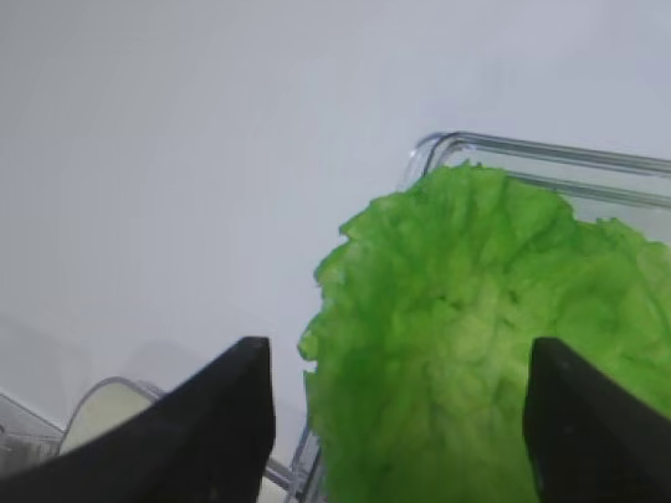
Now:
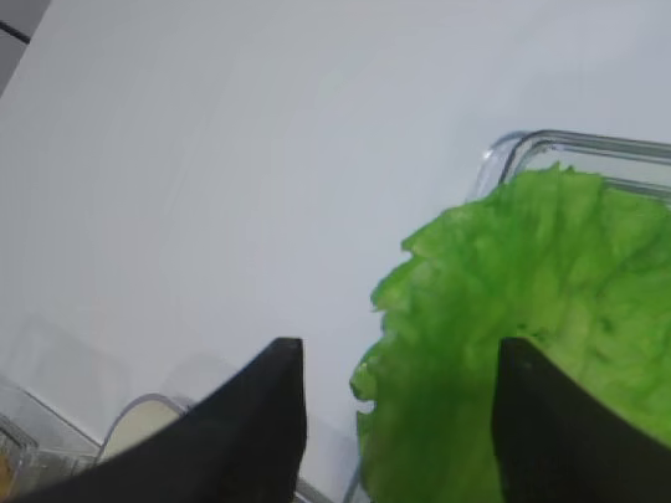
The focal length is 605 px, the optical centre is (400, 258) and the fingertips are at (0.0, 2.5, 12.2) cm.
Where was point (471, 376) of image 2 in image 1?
[397, 338]
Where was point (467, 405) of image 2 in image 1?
[395, 361]
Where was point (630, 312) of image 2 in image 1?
[531, 285]
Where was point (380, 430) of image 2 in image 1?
[323, 383]
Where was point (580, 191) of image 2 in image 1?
[488, 184]
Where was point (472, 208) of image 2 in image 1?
[397, 197]
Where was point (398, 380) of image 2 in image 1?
[336, 340]
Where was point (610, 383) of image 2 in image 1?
[515, 345]
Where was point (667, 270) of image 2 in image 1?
[562, 249]
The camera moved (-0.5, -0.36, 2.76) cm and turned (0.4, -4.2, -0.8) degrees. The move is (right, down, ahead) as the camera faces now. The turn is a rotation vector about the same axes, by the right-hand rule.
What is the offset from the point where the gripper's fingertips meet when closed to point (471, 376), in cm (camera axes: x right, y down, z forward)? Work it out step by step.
In image 1: (397, 338)
Lens distortion: small
Corrected for the turn = (397, 338) rotated by (-0.4, 4.2, 0.8) degrees = (440, 343)
Disparity in y = 343 - 376 = -33 px
Pixels from centre = 343 - 258 = 85 px
Depth = (focal length × move down - pixels from centre × move ahead) / disparity = (605 × (-0.36) - 85 × 2.76) / (-33) = (-217.8 - 234.6) / (-33) = -452.4 / (-33) = 13.7 cm
Right of the camera = (x - centre x) × depth / focal length = (471 - 400) × 13.7 / 605 = 1.6 cm
Down from the camera = (y - centre y) × depth / focal length = (376 - 258) × 13.7 / 605 = 2.7 cm
From the fingertips = (right, down, depth) - fingertips = (1.6, 2.7, 13.7) - (0.0, 2.5, 12.2) = (1.6, 0.2, 1.5) cm
Between the fingers? maybe
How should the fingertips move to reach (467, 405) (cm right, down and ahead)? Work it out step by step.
In image 1: (395, 361)
Lens distortion: small
Corrected for the turn = (395, 361) rotated by (-0.4, 4.2, 0.8) degrees = (438, 366)
Disparity in y = 366 - 405 = -39 px
Pixels from centre = 366 - 258 = 108 px
Depth = (focal length × move down - pixels from centre × move ahead) / disparity = (605 × (-0.36) - 108 × 2.76) / (-39) = (-217.8 - 298.08) / (-39) = -515.88 / (-39) = 13.2 cm
Right of the camera = (x - centre x) × depth / focal length = (467 - 400) × 13.2 / 605 = 1.5 cm
Down from the camera = (y - centre y) × depth / focal length = (405 - 258) × 13.2 / 605 = 3.2 cm
From the fingertips = (right, down, depth) - fingertips = (1.5, 3.2, 13.2) - (0.0, 2.5, 12.2) = (1.5, 0.7, 1.0) cm
Between the fingers? maybe
